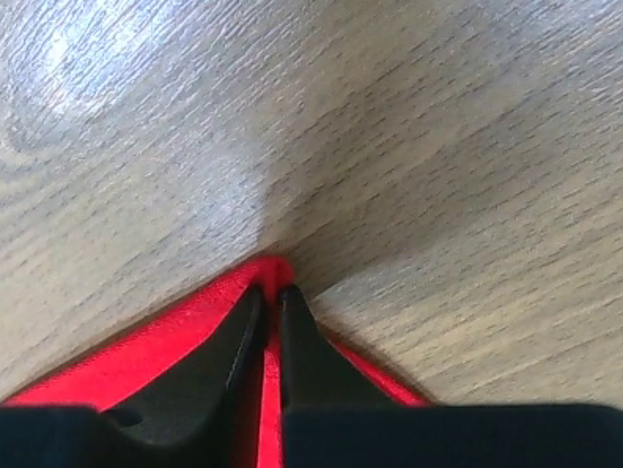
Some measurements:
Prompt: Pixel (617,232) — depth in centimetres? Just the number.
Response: 12.8

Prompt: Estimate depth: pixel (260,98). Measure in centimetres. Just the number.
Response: 11.6

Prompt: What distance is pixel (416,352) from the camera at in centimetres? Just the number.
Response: 16.0

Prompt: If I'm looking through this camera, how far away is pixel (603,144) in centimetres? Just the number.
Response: 11.5

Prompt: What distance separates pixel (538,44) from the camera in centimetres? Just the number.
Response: 10.4

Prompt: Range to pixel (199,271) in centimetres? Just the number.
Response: 14.9

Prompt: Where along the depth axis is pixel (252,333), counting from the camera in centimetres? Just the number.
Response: 11.5

